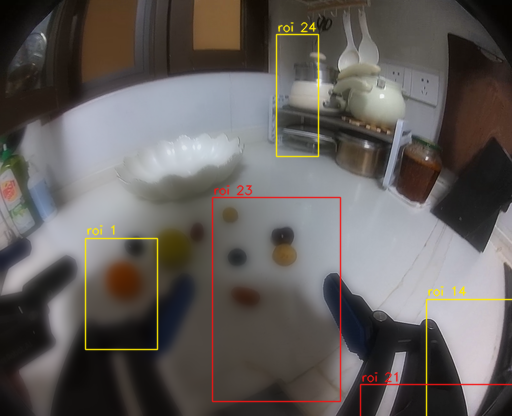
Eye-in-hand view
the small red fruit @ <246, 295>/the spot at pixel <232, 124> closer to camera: The small red fruit @ <246, 295>
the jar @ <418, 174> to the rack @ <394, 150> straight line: 7.7 cm
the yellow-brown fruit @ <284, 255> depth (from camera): 22.2 cm
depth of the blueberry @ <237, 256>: 22.8 cm
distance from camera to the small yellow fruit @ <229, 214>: 29.0 cm
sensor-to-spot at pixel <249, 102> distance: 55.9 cm
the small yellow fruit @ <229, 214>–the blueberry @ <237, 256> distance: 8.2 cm
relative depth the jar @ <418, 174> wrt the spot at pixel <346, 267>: 8.6 cm
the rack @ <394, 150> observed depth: 31.9 cm
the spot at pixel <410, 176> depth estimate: 33.2 cm
